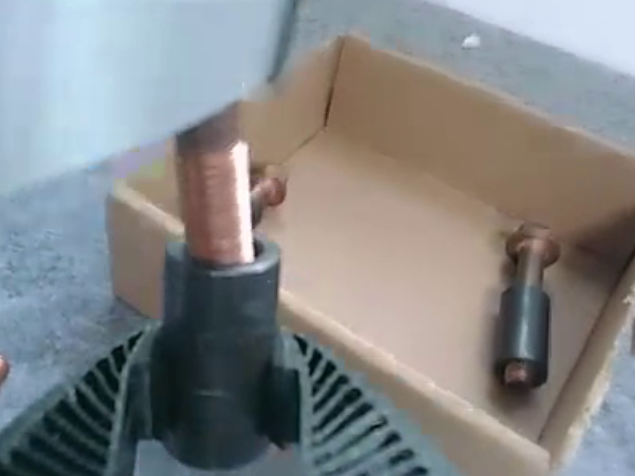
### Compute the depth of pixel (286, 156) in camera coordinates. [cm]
33.8cm

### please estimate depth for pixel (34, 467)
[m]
0.086m

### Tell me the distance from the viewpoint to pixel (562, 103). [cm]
41.2cm

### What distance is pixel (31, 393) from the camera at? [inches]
9.3in

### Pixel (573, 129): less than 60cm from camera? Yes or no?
Yes

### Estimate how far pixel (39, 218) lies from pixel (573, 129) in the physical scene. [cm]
22.0cm

